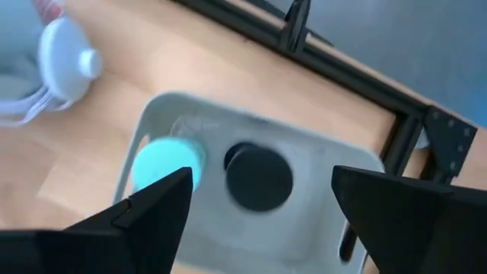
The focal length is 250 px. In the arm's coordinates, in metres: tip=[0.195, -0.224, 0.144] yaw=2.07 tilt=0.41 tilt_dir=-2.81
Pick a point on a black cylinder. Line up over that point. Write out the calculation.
Black cylinder: at (259, 176)
Going straight down, the gripper lands at: (252, 167)
Error right in the picture ≈ 0.005 m
Error up in the picture ≈ -0.006 m
Picture right, in the arm's axes = (cos(yaw), sin(yaw)) = (cos(2.07), sin(2.07)) = (-0.479, 0.878)
Picture up, in the arm's axes = (-sin(yaw), cos(yaw)) = (-0.878, -0.479)
Move = error right × picture right + error up × picture up = 0.005 × (-0.479, 0.878) + (-0.006) × (-0.878, -0.479) = (0.003, 0.007) m
Goal = tip + move = (0.195, -0.224) + (0.003, 0.007) = (0.198, -0.217) m
Distance to move = √(0.003² + 0.007²) = 0.008 m
Lined up to begin with (within 0.02 m)? 0.008 < 0.02, so yes
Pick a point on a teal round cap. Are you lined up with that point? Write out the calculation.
Teal round cap: at (166, 165)
Going straight down, the gripper lands at: (252, 167)
Error right in the picture ≈ -0.056 m
Error up in the picture ≈ 0.002 m
Picture right, in the arm's axes = (cos(yaw), sin(yaw)) = (cos(2.07), sin(2.07)) = (-0.479, 0.878)
Picture up, in the arm's axes = (-sin(yaw), cos(yaw)) = (-0.878, -0.479)
Move = error right × picture right + error up × picture up = -0.056 × (-0.479, 0.878) + 0.002 × (-0.878, -0.479) = (0.025, -0.050) m
Goal = tip + move = (0.195, -0.224) + (0.025, -0.050) = (0.220, -0.274) m
Distance to move = √(0.025² + (-0.050)²) = 0.056 m
Lined up (within 0.02 m)? 0.056 ≥ 0.02, so no
